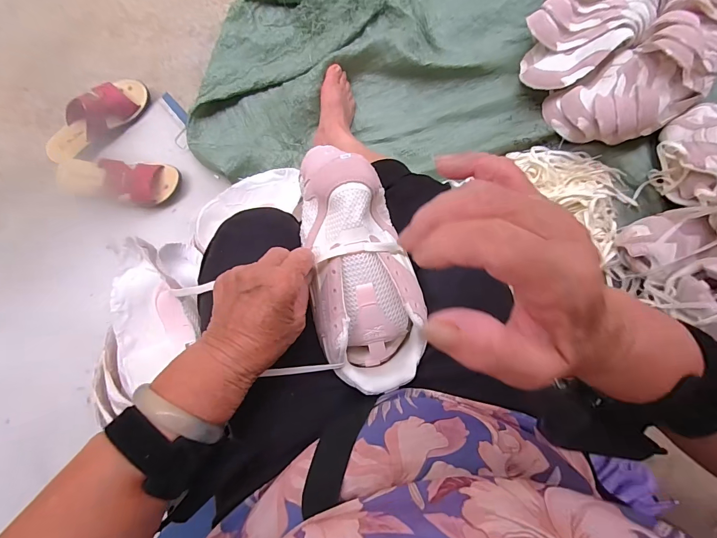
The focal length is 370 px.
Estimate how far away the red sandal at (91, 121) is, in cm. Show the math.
Edges: (45, 151), (146, 86)
Actual size ≈ 24.2 cm
Size in the image = √((146 - 45)² + (151 - 86)²) = 120 px
Depth = focal length · actual size / size in the image = 370 · 24.2 / 120 = 74.6 cm
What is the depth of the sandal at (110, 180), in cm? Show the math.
Edges: (56, 175), (177, 187)
Actual size ≈ 24.4 cm
Size in the image = √((177 - 56)² + (187 - 175)²) = 122 px
Depth = focal length · actual size / size in the image = 370 · 24.4 / 122 = 74.0 cm
